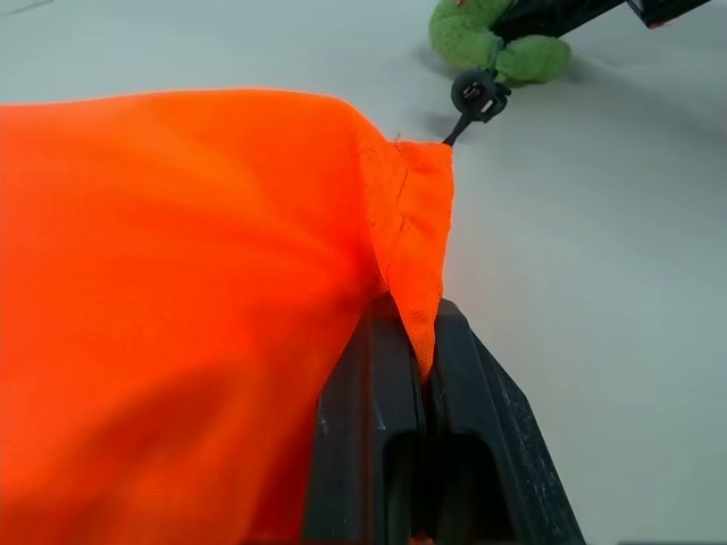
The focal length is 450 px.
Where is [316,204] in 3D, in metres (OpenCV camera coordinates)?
(-0.012, -0.017, 0.111)

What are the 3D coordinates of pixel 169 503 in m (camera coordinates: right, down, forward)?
(-0.031, 0.037, 0.072)

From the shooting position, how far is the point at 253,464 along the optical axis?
0.076 meters

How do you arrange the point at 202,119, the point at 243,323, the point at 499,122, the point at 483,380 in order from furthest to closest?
the point at 499,122 → the point at 202,119 → the point at 243,323 → the point at 483,380

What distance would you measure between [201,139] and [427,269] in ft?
0.260

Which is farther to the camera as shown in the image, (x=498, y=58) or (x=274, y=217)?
(x=498, y=58)

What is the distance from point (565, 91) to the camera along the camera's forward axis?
213 millimetres

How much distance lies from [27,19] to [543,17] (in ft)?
0.856

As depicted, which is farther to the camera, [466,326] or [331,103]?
[331,103]

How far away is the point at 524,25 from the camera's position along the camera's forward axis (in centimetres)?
21.2

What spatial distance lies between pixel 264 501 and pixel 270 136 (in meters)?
0.086

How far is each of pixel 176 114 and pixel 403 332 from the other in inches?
3.84

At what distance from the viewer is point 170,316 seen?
0.092 meters

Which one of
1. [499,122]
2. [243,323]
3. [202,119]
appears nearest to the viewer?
[243,323]

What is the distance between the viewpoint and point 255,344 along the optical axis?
0.300 ft

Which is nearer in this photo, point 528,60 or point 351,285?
point 351,285

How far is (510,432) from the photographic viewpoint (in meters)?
0.060

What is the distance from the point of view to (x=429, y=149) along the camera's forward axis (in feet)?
0.357

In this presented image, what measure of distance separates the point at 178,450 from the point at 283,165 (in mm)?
71

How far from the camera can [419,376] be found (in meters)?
0.068

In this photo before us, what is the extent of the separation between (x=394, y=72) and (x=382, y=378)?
189 millimetres

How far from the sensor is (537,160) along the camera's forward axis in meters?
0.179

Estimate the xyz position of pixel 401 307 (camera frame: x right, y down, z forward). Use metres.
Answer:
(0.006, 0.005, 0.074)
